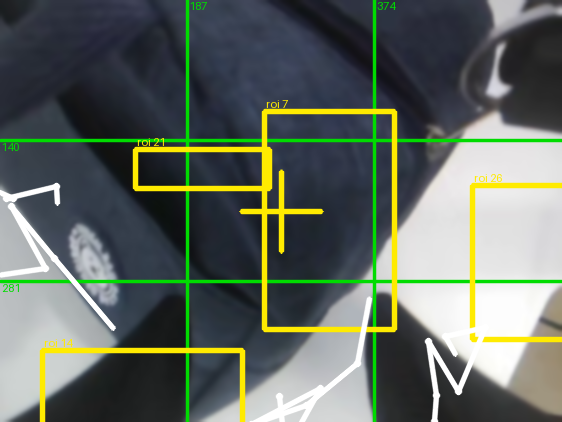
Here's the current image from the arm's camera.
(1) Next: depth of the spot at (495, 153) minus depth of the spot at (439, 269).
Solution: The spot at (495, 153) is 5.6 centimetres farther back.
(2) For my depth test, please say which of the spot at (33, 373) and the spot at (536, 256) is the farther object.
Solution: The spot at (536, 256) is further.
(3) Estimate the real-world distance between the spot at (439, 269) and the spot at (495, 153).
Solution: Just about 11.7 centimetres.
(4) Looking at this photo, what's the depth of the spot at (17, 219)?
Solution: That's 26.1 centimetres.
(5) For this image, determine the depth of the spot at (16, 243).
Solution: Looks like 25.7 centimetres.
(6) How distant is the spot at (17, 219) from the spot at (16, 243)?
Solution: Just about 1.3 centimetres.
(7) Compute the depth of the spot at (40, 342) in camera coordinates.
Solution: Estimated at 24.1 centimetres.
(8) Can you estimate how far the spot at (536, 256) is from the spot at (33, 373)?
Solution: 32.4 centimetres or so.
